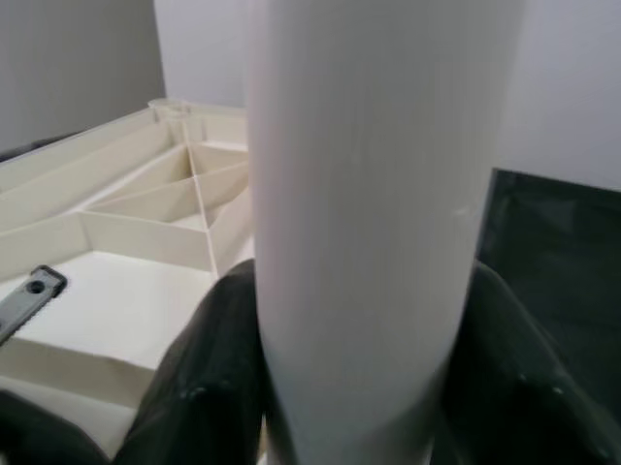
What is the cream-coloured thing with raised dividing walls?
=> A ribbed, plastic-looking panel or tray
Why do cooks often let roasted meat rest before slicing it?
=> Resting helps the meat keep more of its juices when it is cut.
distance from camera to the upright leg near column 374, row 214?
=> 5.2 cm
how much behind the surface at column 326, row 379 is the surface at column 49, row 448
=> 4.8 cm
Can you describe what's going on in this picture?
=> A smooth white cylinder stands upright in the middle of the view, between dark gripper fingers. Behind it on the left is a cream-coloured piece with raised ribs, and a grey strip with a hole in its end pokes in from the left edge. A dark surface is on the right, with plain pale walls behind.
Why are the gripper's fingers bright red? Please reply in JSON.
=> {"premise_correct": false, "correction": "The gripper's fingers are black, not bright red."}
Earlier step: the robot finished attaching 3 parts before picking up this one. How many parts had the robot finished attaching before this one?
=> The robot had finished attaching 3 parts.
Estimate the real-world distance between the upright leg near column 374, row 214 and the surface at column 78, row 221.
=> 27.2 cm
